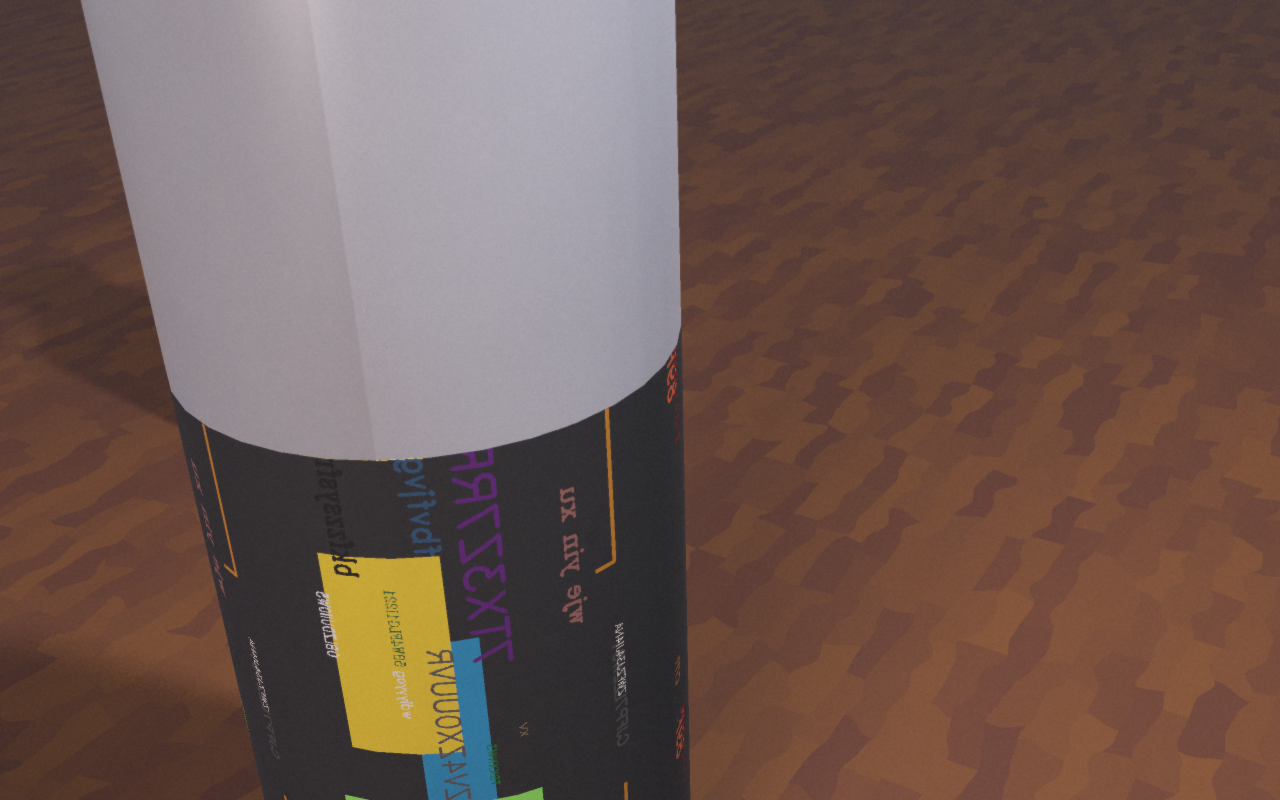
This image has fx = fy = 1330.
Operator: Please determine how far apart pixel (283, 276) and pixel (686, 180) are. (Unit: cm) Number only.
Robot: 58.2
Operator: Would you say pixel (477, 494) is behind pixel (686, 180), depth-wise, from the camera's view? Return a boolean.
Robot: False
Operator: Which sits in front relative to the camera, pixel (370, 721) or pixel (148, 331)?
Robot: pixel (370, 721)
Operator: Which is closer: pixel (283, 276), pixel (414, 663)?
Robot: pixel (283, 276)
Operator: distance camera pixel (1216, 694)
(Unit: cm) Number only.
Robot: 37.0
